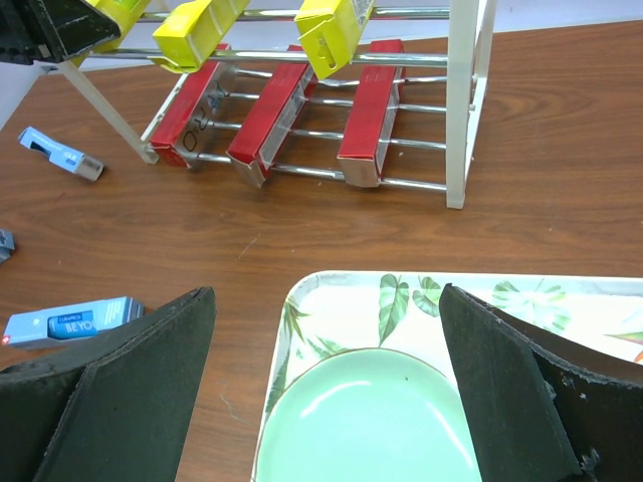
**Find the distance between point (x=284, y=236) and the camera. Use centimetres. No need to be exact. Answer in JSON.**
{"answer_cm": 48}

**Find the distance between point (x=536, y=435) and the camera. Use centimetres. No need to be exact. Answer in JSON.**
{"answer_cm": 8}

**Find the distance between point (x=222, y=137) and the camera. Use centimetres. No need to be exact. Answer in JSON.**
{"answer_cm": 58}

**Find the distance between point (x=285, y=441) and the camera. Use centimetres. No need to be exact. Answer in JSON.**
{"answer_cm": 35}

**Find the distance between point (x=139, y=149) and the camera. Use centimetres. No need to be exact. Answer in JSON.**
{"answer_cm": 57}

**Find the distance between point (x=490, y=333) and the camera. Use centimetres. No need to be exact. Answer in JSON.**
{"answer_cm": 10}

